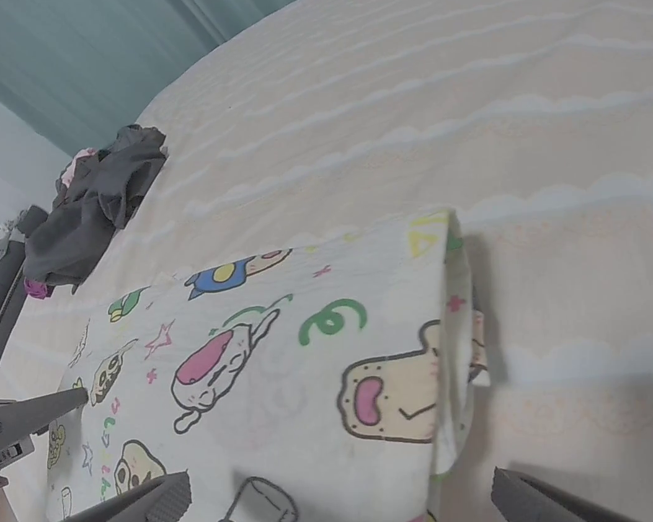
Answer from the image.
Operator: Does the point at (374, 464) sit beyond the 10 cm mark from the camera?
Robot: no
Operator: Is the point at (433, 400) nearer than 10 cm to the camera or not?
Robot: yes
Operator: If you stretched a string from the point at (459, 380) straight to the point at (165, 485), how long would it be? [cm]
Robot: Around 9.2 cm.
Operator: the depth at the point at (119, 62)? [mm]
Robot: Approximately 1441 mm.
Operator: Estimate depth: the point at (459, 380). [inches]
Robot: Somewhere near 3.5 in.
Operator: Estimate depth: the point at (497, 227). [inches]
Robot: 5.4 in, roughly.
